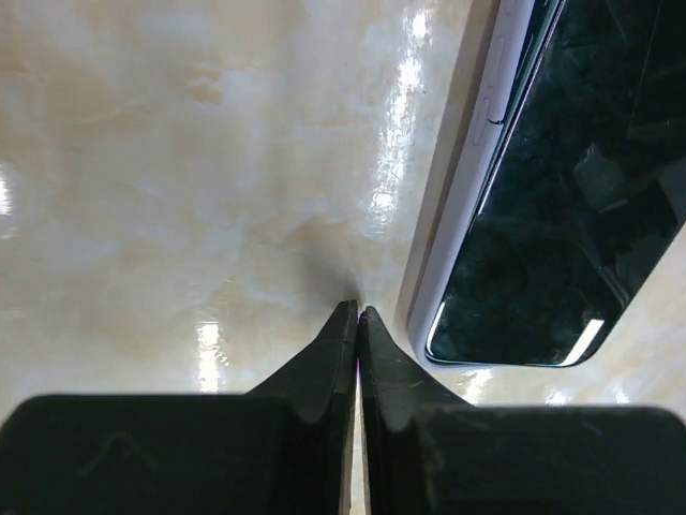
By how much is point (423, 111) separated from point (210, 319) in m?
0.088

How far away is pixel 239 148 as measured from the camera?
11.8cm

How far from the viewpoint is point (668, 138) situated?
123 millimetres

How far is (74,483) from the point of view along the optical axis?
3.0 centimetres

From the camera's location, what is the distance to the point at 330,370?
0.298ft

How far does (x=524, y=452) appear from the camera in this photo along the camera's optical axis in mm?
30

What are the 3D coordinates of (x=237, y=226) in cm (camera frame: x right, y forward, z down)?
(-2.9, 13.0, -0.8)

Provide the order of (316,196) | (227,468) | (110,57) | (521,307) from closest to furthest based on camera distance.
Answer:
(227,468) → (110,57) → (316,196) → (521,307)

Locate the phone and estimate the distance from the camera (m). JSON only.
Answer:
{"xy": [579, 161], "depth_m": 0.123}

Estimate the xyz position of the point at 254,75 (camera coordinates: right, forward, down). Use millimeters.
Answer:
(-21, 110, -43)

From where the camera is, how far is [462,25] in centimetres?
11.4

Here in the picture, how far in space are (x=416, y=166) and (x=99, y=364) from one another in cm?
11.3

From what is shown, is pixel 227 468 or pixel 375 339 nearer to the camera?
pixel 227 468

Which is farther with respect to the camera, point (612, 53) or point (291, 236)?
point (291, 236)

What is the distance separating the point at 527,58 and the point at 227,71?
0.230 ft

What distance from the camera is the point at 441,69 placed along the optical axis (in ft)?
0.390

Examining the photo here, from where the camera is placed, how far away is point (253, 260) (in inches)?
5.37

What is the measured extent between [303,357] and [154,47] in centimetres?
7.5
